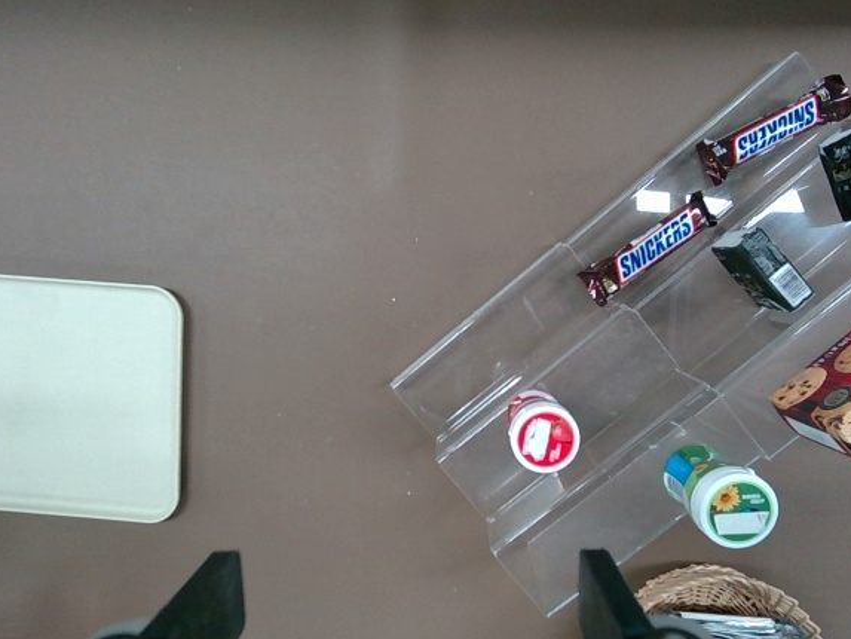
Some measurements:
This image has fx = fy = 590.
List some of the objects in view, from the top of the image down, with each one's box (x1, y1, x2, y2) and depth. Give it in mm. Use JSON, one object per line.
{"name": "chocolate candy bar", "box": [578, 192, 716, 306], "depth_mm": 522}
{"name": "chocolate candy bar", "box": [711, 227, 814, 312], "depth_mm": 482}
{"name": "white red-labeled jar", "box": [508, 389, 581, 474], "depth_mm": 407}
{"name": "white green-labeled jar", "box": [664, 443, 778, 548], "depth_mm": 370}

